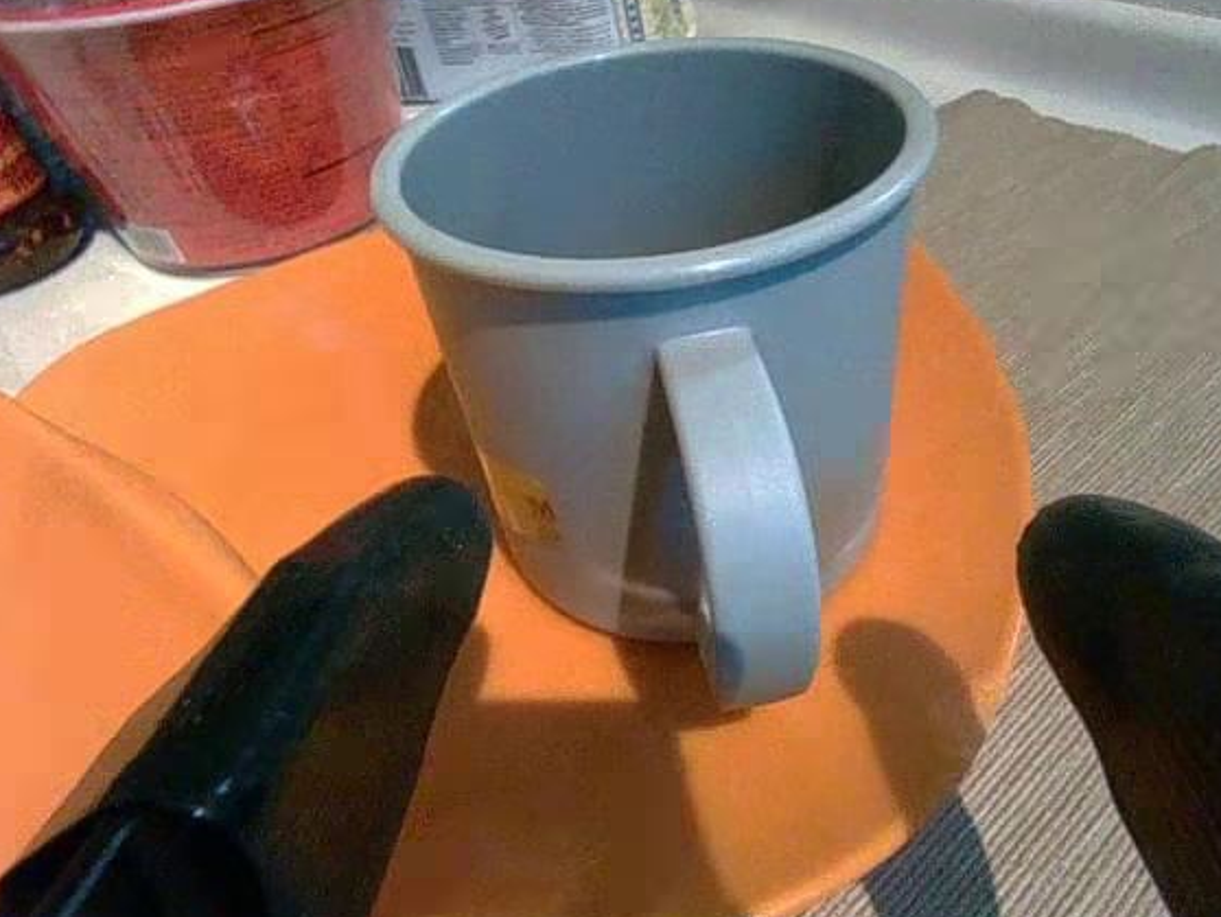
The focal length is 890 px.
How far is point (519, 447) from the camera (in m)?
0.132
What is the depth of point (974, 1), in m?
0.350
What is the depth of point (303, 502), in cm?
19.5
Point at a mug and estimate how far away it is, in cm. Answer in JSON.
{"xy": [661, 327], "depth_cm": 10.7}
